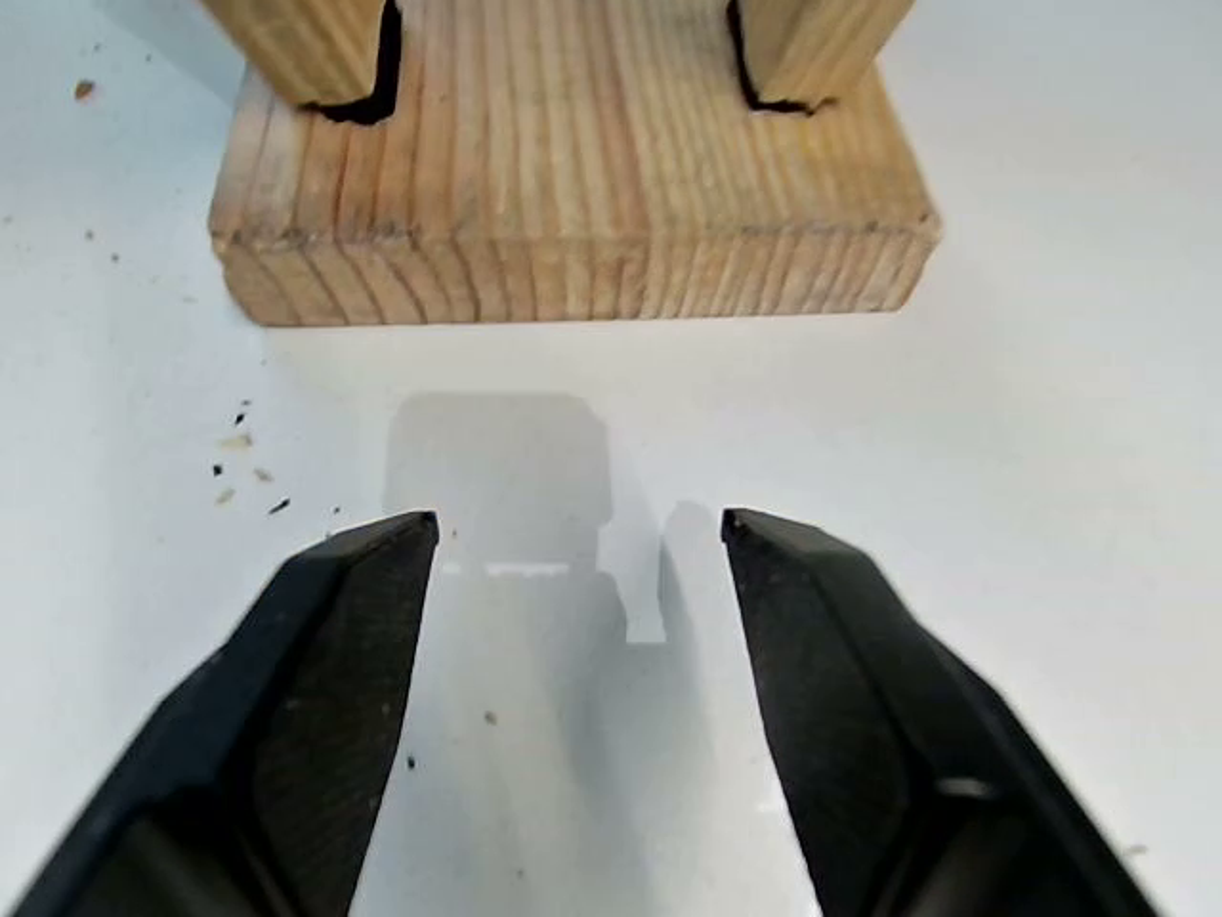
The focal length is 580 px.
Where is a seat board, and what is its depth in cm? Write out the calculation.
Pixel: (575, 180)
Edges: (223, 166), (912, 152)
Apparent span = sqrt((912 - 223)**2 + (166 - 152)**2) = 689 px
Real span ~ 15.9 cm
Distance from the camera = focal length * real span / apparent span = 580 * 15.9 / 689 = 13.4 cm
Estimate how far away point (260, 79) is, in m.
0.138
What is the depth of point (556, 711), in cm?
11.5
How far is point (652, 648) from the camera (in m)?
0.119
